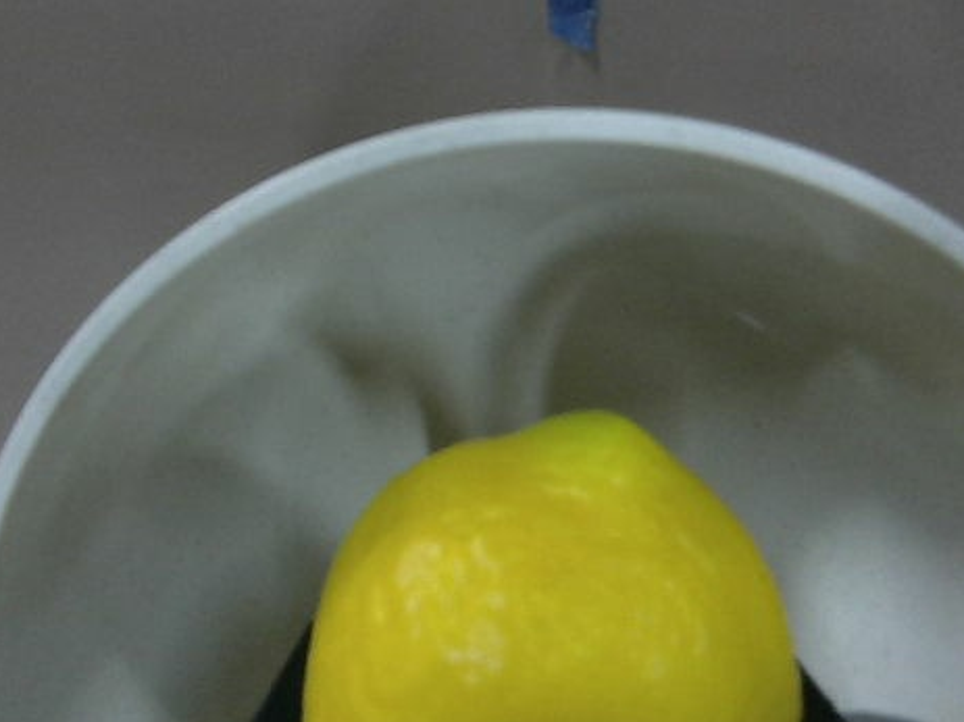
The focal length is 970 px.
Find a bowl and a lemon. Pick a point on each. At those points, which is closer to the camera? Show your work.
Bowl: at (885, 400), depth: about 17.7 cm
Lemon: at (552, 623), depth: about 12.0 cm
Depths: 12.0 < 17.7
Closer to the camera: lemon
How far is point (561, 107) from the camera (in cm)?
17.3
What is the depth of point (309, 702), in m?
0.124
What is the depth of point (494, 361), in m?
0.180
